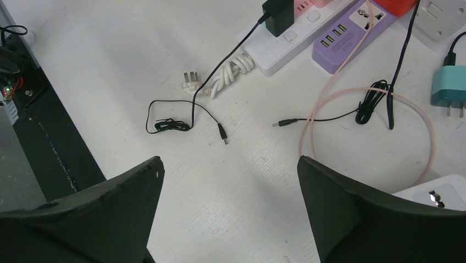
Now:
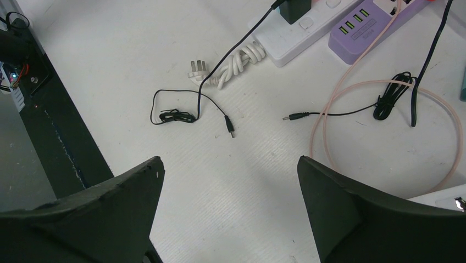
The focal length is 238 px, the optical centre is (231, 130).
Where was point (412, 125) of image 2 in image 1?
[390, 128]
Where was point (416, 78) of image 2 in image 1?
[390, 85]
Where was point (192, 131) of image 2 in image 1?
[187, 139]
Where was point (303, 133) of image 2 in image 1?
[292, 138]
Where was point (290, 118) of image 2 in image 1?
[280, 124]
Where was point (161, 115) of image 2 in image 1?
[156, 125]
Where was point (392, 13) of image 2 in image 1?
[366, 28]
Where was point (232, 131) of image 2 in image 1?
[225, 138]
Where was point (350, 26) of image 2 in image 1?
[330, 39]
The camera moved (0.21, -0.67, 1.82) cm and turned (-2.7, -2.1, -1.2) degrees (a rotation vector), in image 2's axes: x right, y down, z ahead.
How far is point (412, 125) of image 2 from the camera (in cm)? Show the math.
In image 1: (390, 128)
Lens distortion: small
Without the rotation = (390, 128) rotated by (2.7, 2.1, 1.2) degrees = (403, 120)
Parallax in x = 403 − 412 = -9 px, too small to triangulate
Estimated depth ≈ 28.3 cm
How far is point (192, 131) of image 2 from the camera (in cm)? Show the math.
In image 1: (187, 139)
Lens distortion: small
Without the rotation = (187, 139) rotated by (2.7, 2.1, 1.2) degrees = (196, 127)
Parallax in x = 196 − 192 = 4 px, too small to triangulate
Estimated depth ≈ 37.3 cm
